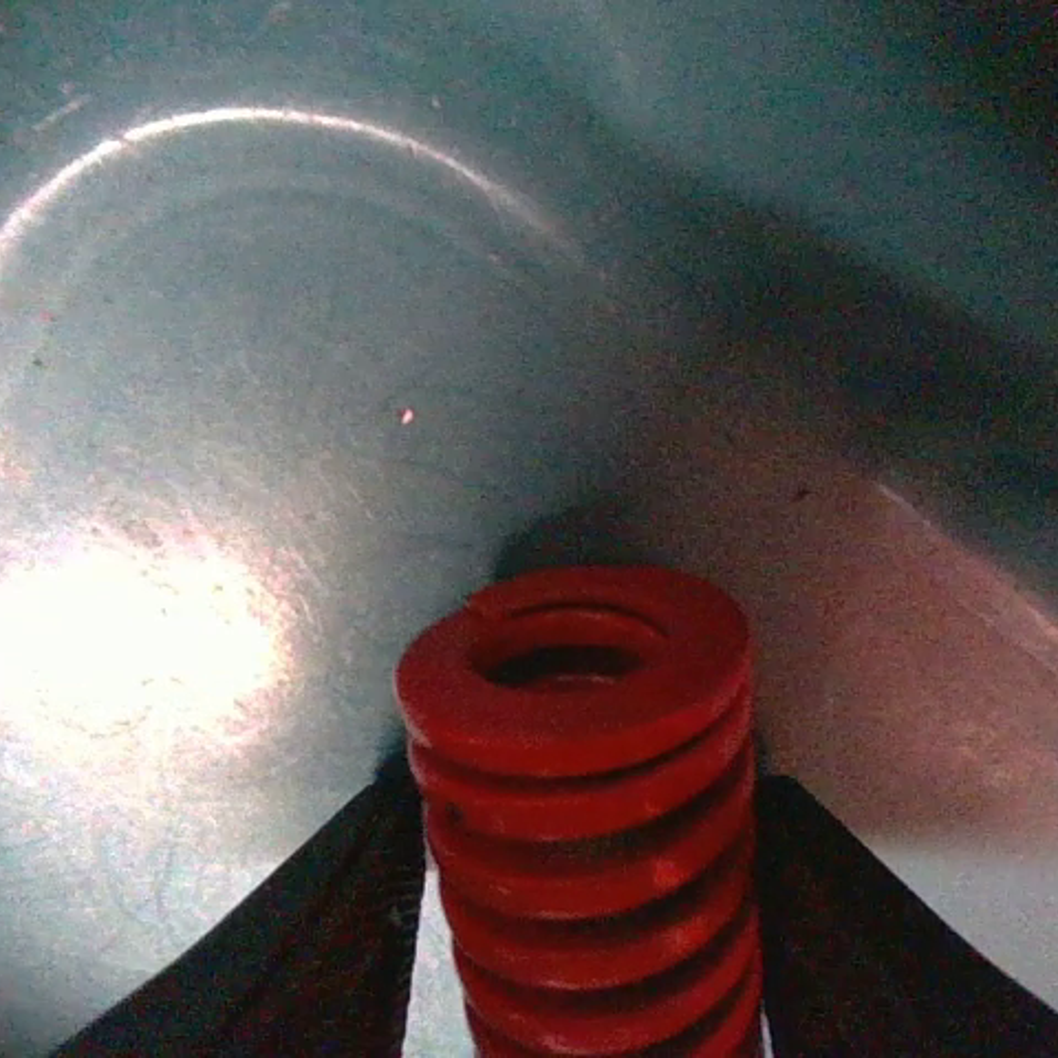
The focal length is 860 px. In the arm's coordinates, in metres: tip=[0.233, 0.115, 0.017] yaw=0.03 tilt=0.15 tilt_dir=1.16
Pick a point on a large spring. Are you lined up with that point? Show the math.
Large spring: at (578, 706)
Where the gripper would land: (587, 820)
Offset right in the image ≈ -0.001 m
Offset up in the image ≈ 0.026 m
Image right, in the arm's axes = (cos(yaw), sin(yaw)) = (cos(0.03), sin(0.03)) = (1.000, 0.030)
Image up, in the arm's axes = (-sin(yaw), cos(yaw)) = (-0.030, 1.000)
Move = offset right * image right + offset up * image up = -0.001 * (1.000, 0.030) + 0.026 * (-0.030, 1.000) = (-0.002, 0.026) m
Goal = tip + move = (0.233, 0.115) + (-0.002, 0.026) = (0.231, 0.141) m
Length of the move = sqrt((-0.002)^2 + 0.026^2) = 0.026 m
Lined up (within 0.02 m)? 0.026 >= 0.02, so no
